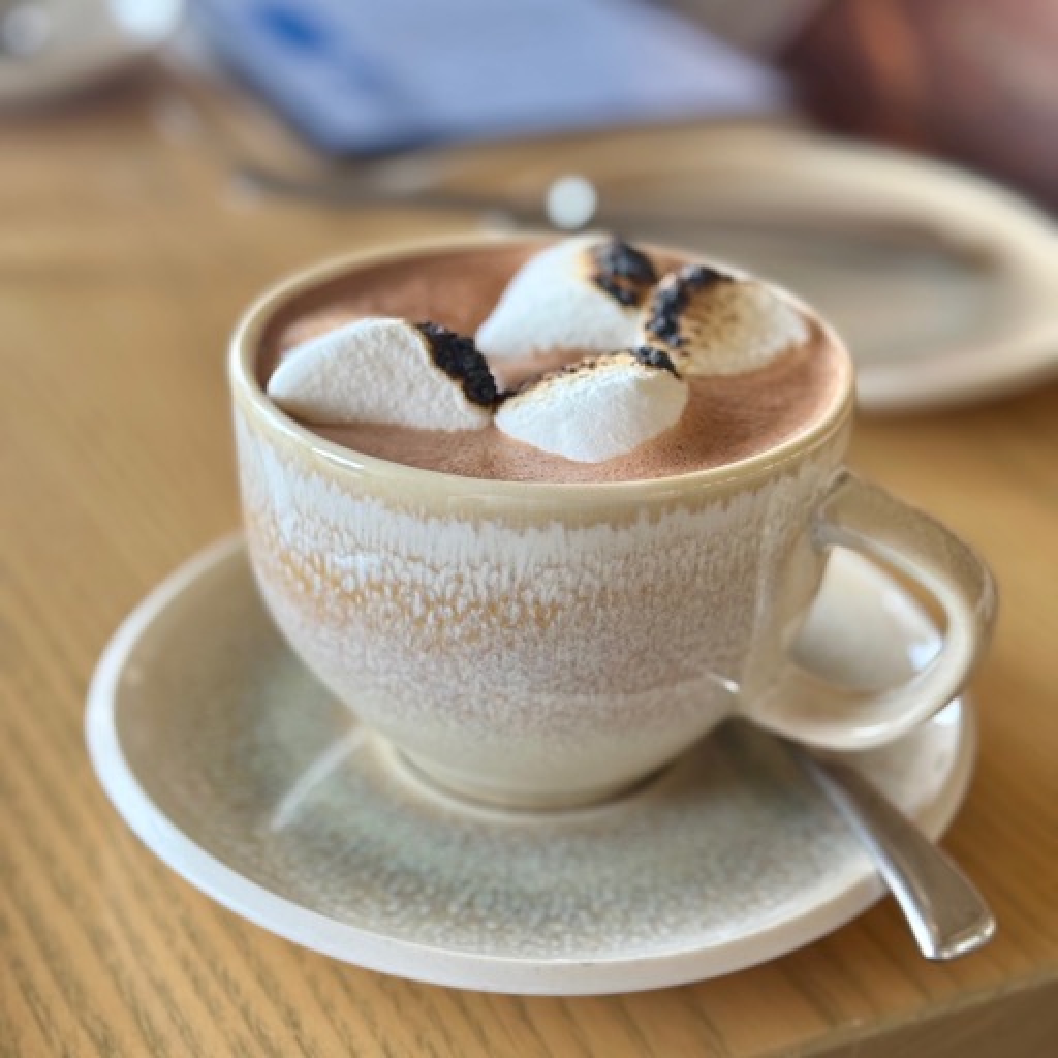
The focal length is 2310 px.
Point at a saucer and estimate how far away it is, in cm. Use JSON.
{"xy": [490, 868], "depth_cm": 38.2}
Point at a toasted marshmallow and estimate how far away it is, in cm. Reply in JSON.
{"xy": [387, 377], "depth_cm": 37.0}
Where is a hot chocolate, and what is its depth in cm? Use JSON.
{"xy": [501, 455], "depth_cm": 36.3}
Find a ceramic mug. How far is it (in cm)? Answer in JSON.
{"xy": [577, 596], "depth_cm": 35.4}
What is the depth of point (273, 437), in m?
0.365
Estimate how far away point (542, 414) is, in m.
0.364
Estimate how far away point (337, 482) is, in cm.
35.7
